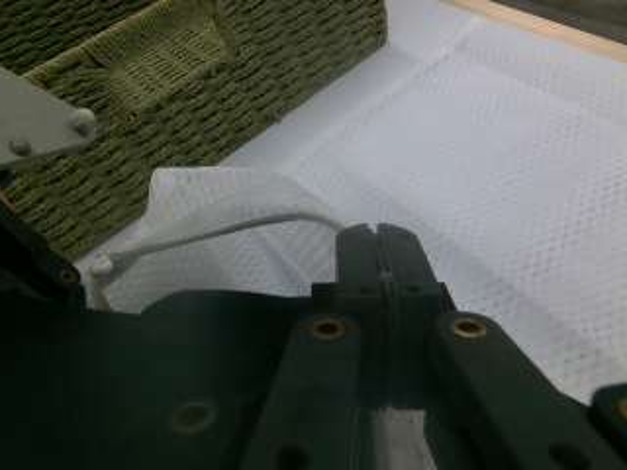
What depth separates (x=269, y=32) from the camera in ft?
1.067

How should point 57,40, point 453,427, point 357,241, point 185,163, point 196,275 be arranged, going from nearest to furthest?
point 453,427 < point 357,241 < point 196,275 < point 185,163 < point 57,40

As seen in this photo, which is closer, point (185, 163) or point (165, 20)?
point (165, 20)

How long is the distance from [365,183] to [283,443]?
269 millimetres

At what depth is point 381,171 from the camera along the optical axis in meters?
0.311

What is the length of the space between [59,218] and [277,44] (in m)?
0.204

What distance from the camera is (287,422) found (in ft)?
0.174

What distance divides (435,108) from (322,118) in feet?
0.308

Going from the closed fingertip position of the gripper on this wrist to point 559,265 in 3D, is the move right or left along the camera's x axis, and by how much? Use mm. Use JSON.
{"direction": "right", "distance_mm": 128}

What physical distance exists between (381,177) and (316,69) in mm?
126

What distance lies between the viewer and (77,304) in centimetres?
16.7

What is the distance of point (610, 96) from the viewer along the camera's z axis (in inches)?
11.74

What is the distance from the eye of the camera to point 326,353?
2.58 inches

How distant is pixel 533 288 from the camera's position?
0.235m

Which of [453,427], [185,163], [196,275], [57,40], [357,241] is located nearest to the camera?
[453,427]

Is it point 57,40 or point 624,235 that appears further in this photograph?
point 57,40

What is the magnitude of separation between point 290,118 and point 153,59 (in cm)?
12.1

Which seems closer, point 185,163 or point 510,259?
point 510,259

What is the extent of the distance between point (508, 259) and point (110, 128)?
10.73 inches

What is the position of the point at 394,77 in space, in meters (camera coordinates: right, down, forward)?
(0.071, -0.138, 0.369)

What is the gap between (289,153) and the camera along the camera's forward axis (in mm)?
346

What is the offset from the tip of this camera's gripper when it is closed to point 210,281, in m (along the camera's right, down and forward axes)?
(-0.083, 0.024, 0.176)

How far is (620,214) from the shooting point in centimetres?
24.7

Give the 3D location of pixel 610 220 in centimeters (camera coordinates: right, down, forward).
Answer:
(18.0, -0.9, 24.7)

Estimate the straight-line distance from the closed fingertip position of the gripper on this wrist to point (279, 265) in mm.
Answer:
180

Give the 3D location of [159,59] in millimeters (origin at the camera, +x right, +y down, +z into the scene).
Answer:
(-103, -118, 291)

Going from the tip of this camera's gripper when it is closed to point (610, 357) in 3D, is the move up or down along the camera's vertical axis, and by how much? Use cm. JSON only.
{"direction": "down", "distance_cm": 5.6}
